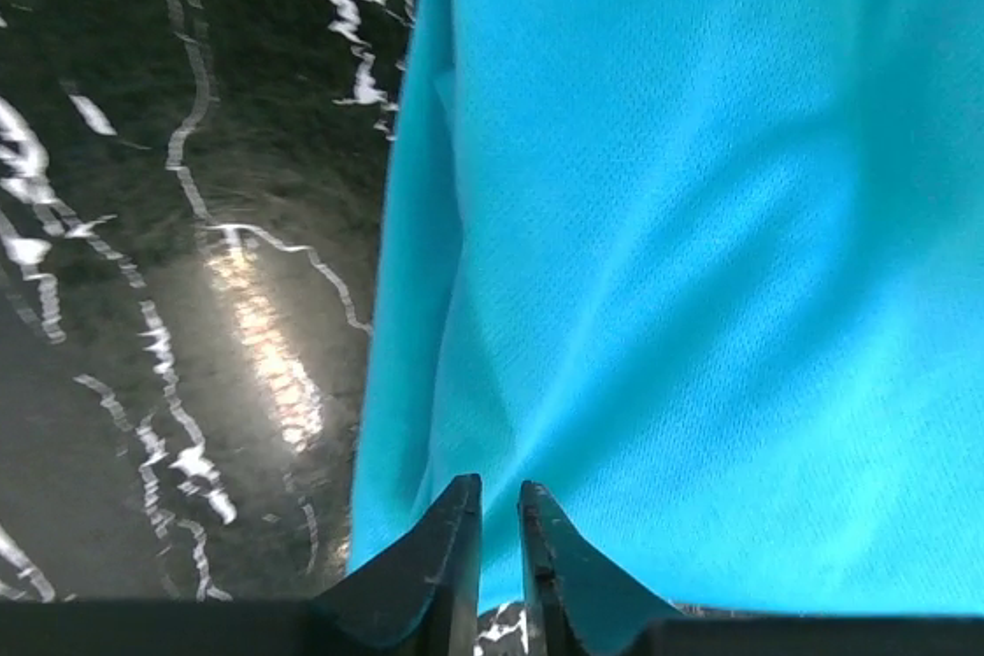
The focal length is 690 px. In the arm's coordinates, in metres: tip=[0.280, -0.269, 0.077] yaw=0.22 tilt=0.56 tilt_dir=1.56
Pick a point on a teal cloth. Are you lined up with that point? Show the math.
Teal cloth: pixel (723, 279)
Going straight down, the gripper lands at: (488, 461)
Offset right in the picture ≈ 0.055 m
Offset up in the picture ≈ 0.045 m
Picture right, in the arm's axes = (cos(yaw), sin(yaw)) = (cos(0.22), sin(0.22)) = (0.976, 0.218)
Picture up, in the arm's axes = (-sin(yaw), cos(yaw)) = (-0.218, 0.976)
Move = offset right * picture right + offset up * picture up = 0.055 * (0.976, 0.218) + 0.045 * (-0.218, 0.976) = (0.044, 0.056) m
New position = tip + move = (0.280, -0.269) + (0.044, 0.056) = (0.324, -0.213) m
Distance to move = sqrt(0.044^2 + 0.056^2) = 0.071 m
Lined up (within 0.02 m)? 0.071 >= 0.02, so no
